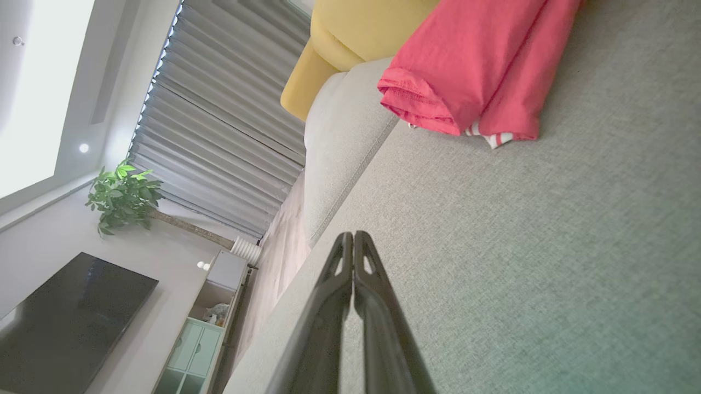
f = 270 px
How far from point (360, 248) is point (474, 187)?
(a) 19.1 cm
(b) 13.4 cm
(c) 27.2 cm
b
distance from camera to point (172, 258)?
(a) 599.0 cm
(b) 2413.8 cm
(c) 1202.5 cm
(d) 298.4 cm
d
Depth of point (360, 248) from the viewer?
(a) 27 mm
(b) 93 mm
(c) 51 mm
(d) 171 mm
b
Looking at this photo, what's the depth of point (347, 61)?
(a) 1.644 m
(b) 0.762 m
a
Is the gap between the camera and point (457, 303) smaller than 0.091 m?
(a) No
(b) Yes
a
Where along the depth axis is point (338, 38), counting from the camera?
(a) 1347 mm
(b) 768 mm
a
